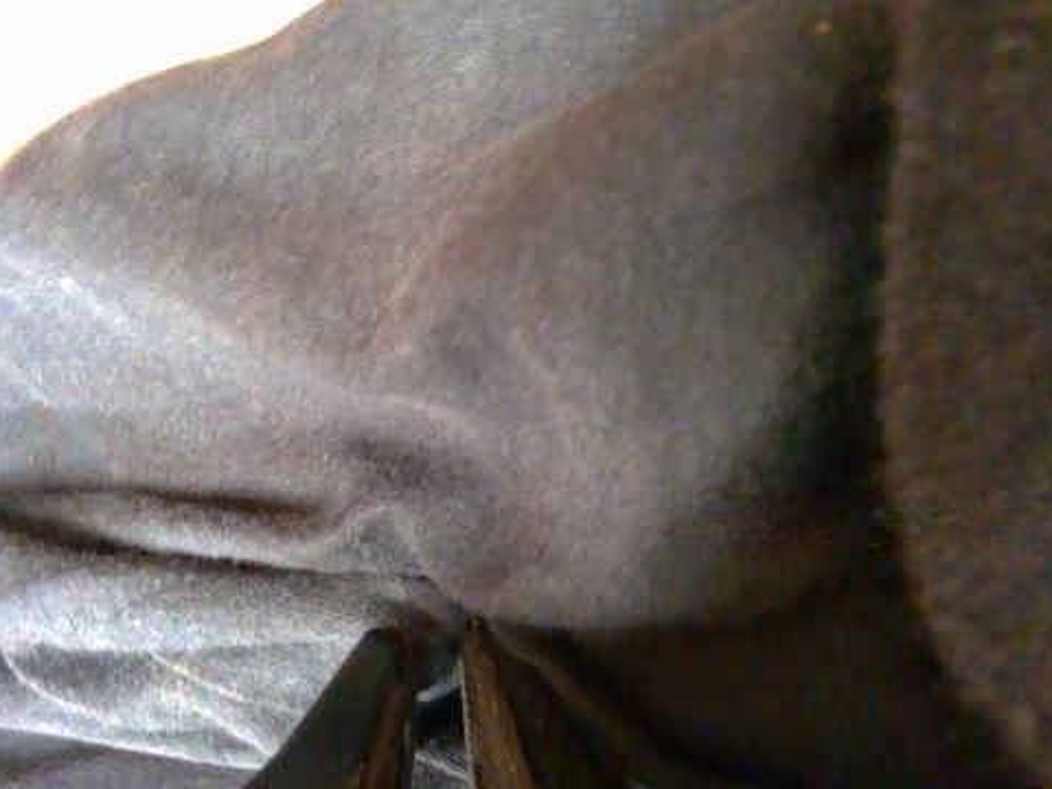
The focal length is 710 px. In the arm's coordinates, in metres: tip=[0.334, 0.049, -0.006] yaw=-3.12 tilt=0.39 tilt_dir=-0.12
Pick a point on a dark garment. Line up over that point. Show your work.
Dark garment: pixel (507, 314)
Going straight down, the gripper lands at: (440, 651)
Offset right in the picture ≈ 0.006 m
Offset up in the picture ≈ 0.047 m
Picture right, in the arm's axes = (cos(yaw), sin(yaw)) = (cos(-3.12), sin(-3.12)) = (-1.000, -0.022)
Picture up, in the arm's axes = (-sin(yaw), cos(yaw)) = (0.022, -1.000)
Move = offset right × picture right + offset up × picture up = 0.006 × (-1.000, -0.022) + 0.047 × (0.022, -1.000) = (-0.005, -0.047) m
New position = tip + move = (0.334, 0.049) + (-0.005, -0.047) = (0.329, 0.002) m
Length of the move = √((-0.005)² + (-0.047)²) = 0.047 m
Lined up already (within 0.02 m)? 0.047 ≥ 0.02, so no
